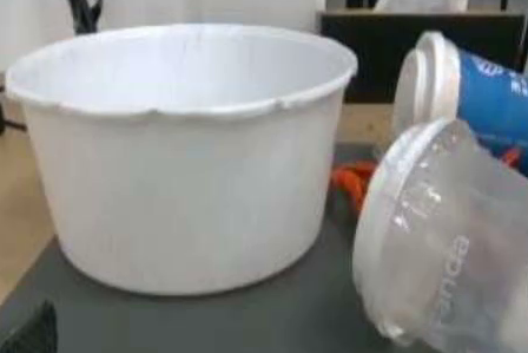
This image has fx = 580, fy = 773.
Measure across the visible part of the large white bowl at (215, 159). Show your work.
Physical size ≈ 17.3 cm
Edge pixels: (38, 159), (331, 159)
Size in pixels = 331 - 38 = 293 px
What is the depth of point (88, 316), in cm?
32.7
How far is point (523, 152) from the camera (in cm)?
45.0
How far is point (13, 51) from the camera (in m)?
0.813
